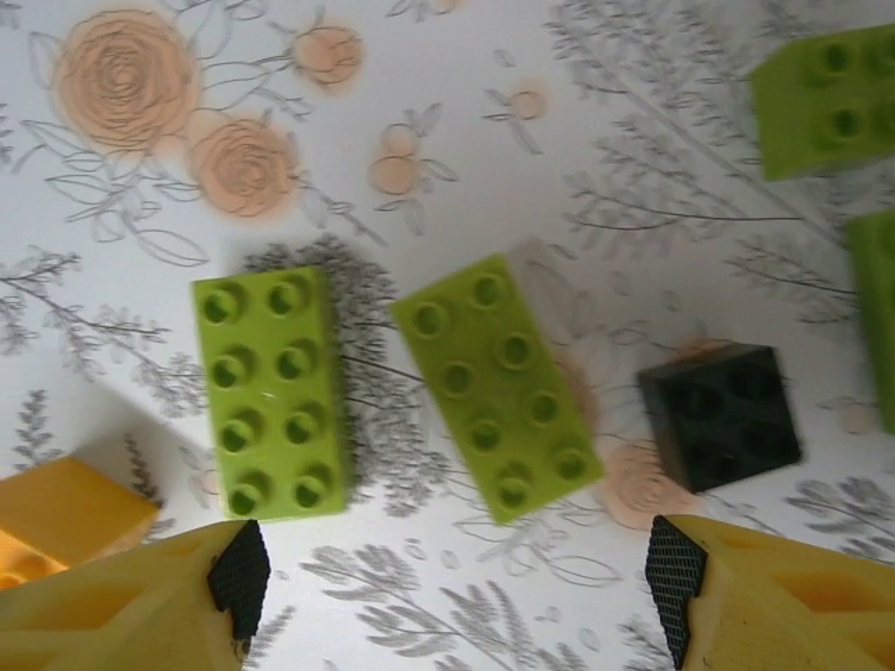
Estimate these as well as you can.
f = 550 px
Please report the distance between the fingertips and the orange brick seen at (63,517).

~4.1 inches.

Is the gripper lined up with the lime-green brick seen at (269,393) to within 1 inch? Return a boolean.

False

How far is the fingertip position from the black brick seen at (720,415)?

~3.2 inches.

would 0.76 inches of forward travel leave the gripper short of the lime-green brick seen at (269,393)
Return a boolean.

True

